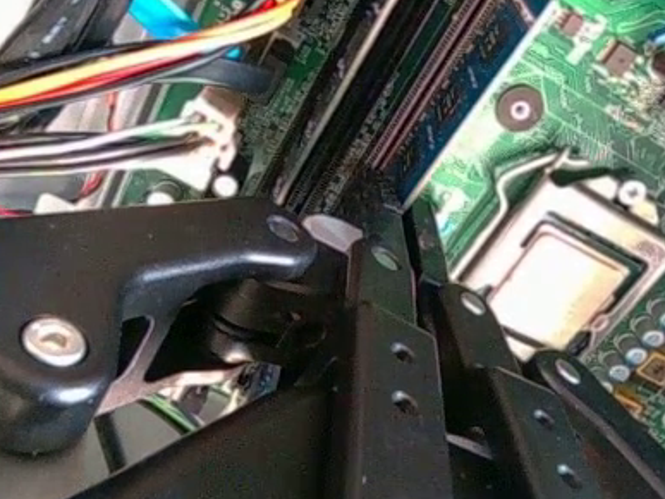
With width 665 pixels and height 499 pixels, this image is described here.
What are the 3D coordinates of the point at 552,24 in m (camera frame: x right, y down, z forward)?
(0.052, -0.053, 0.162)

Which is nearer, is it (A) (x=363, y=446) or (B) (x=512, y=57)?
(A) (x=363, y=446)

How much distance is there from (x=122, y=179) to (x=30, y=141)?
0.209 ft

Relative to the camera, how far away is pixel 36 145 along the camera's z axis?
128 millimetres

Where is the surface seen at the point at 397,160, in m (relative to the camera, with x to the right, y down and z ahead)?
(0.016, -0.022, 0.171)

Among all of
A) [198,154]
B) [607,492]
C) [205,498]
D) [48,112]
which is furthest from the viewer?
[198,154]

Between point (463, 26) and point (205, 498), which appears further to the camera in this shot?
point (463, 26)

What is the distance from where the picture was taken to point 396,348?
0.318ft

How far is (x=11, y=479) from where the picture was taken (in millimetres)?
69

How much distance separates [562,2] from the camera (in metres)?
0.16

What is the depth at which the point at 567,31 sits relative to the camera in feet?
0.53

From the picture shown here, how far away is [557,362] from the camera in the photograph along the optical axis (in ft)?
0.41

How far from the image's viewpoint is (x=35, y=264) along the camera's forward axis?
83mm

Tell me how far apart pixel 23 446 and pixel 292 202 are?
113mm

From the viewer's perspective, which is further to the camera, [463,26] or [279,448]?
[463,26]

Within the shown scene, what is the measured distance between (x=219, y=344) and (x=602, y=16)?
4.69 inches

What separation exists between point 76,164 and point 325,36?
6.8cm

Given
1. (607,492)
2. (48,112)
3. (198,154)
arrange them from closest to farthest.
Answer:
(607,492), (48,112), (198,154)

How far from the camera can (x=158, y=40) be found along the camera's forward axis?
0.12 meters

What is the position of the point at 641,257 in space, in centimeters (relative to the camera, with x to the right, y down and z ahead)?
(8.5, 0.2, 18.7)

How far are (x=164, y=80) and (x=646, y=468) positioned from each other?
10.6cm

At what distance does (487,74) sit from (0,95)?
9.7cm

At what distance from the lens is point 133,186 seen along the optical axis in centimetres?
18.3
